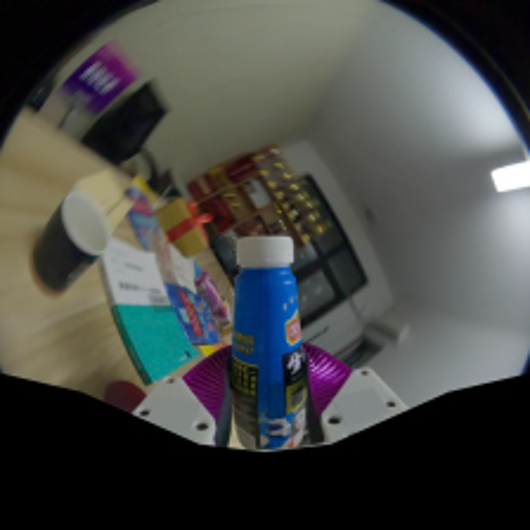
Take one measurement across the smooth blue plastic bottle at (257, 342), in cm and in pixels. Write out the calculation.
Real size: about 3.8 cm
Endpoints: (231, 344), (300, 341)
Size in pixels = sqrt((300 - 231)^2 + (344 - 341)^2) = 69 px
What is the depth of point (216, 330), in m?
0.59
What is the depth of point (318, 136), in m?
2.94
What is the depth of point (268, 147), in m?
3.13
